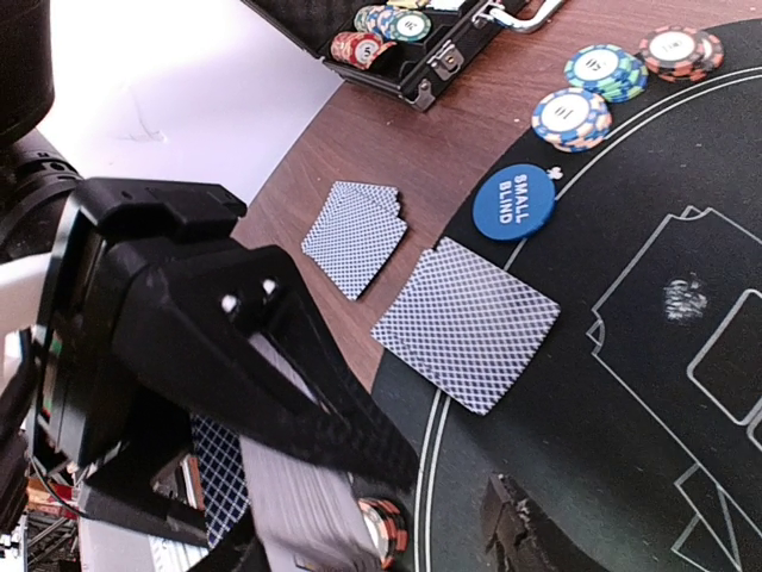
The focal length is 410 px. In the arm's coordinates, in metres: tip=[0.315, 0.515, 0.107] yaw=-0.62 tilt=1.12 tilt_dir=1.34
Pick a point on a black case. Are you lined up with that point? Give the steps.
Black case: at (422, 68)
Where the gripper would land if lowered vertically: (393, 499)
Error right in the picture ≈ -0.001 m
Error up in the picture ≈ 0.284 m
Picture right, in the arm's axes = (cos(yaw), sin(yaw)) = (cos(-0.62), sin(-0.62)) = (0.814, -0.581)
Picture up, in the arm's axes = (-sin(yaw), cos(yaw)) = (0.581, 0.814)
Move = error right × picture right + error up × picture up = -0.001 × (0.814, -0.581) + 0.284 × (0.581, 0.814) = (0.164, 0.232) m
Goal = tip + move = (0.315, 0.515) + (0.164, 0.232) = (0.479, 0.747) m
Distance to move = √(0.164² + 0.232²) = 0.284 m
Lined up (within 0.02 m)? 0.284 ≥ 0.02, so no
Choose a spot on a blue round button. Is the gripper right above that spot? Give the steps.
Blue round button: at (514, 203)
Where the gripper would land if lowered vertically: (393, 499)
Error right in the picture ≈ 0.025 m
Error up in the picture ≈ 0.143 m
Picture right, in the arm's axes = (cos(yaw), sin(yaw)) = (cos(-0.62), sin(-0.62)) = (0.814, -0.581)
Picture up, in the arm's axes = (-sin(yaw), cos(yaw)) = (0.581, 0.814)
Move = error right × picture right + error up × picture up = 0.025 × (0.814, -0.581) + 0.143 × (0.581, 0.814) = (0.103, 0.102) m
Goal = tip + move = (0.315, 0.515) + (0.103, 0.102) = (0.418, 0.617) m
Distance to move = √(0.103² + 0.102²) = 0.145 m
Lined up (within 0.02 m)? 0.145 ≥ 0.02, so no
